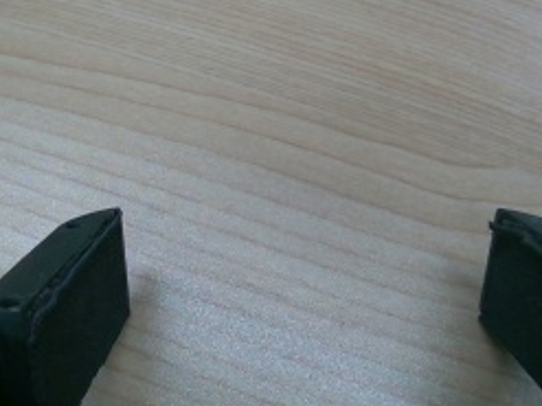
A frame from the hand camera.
point (3,126) camera depth:
12.5 cm.
camera depth of point (367,194):
11.6 cm.
depth at point (303,53):
13.9 cm.
